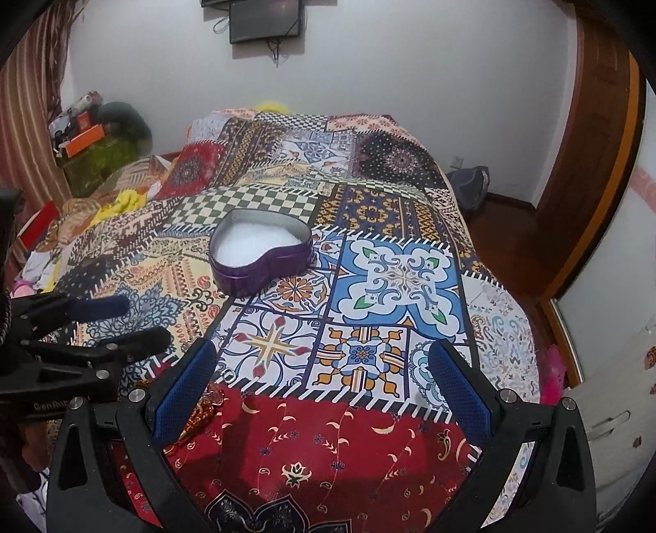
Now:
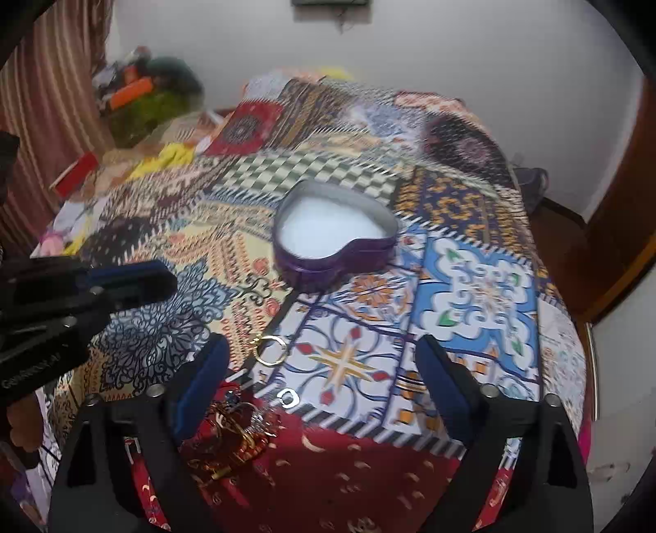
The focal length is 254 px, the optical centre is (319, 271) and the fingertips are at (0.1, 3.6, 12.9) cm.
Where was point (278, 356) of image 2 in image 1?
[219, 345]
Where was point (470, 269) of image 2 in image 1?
[385, 261]
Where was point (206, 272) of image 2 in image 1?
[162, 291]
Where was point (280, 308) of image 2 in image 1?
[220, 311]
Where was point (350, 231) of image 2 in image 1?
[271, 244]
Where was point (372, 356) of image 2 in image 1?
[295, 337]
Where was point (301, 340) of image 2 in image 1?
[236, 331]
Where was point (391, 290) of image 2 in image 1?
[311, 287]
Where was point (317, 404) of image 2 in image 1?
[252, 377]
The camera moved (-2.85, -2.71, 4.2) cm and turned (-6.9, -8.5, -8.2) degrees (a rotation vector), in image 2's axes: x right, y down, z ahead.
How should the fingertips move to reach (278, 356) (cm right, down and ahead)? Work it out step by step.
Match in image 1: (219, 345)
Lens distortion: small
With the camera's turn undone = (219, 345) rotated by (6.9, 8.5, 8.2) degrees = (255, 299)
Shift in y = 299 − 356 = -57 px
Pixels from centre = 299 − 271 = 28 px
Depth = (focal length × move down − pixels from centre × move ahead) ÷ shift = (254 × (-2.71) − 28 × 4.2) ÷ (-57) = (-688.34 − 117.6) ÷ (-57) = -805.94 ÷ (-57) = 14.1 cm
Right of the camera ≈ -2.4 cm
Down from the camera ≈ 5.0 cm
Offset = (right, down, depth) − fingertips = (-2.4, 5.0, 14.1) − (0.1, 3.6, 12.9) = (-2.5, 1.4, 1.2) cm
Between the fingers? maybe
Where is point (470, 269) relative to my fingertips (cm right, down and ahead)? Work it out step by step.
Match in image 1: (385, 261)
Lens distortion: too large to triangulate
Estimated depth ≈ 20.2 cm
Right of the camera ≈ 13.8 cm
Down from the camera ≈ -0.1 cm
Offset = (right, down, depth) − fingertips = (13.8, -0.1, 20.2) − (0.1, 3.6, 12.9) = (13.7, -3.7, 7.3) cm
Between the fingers? no
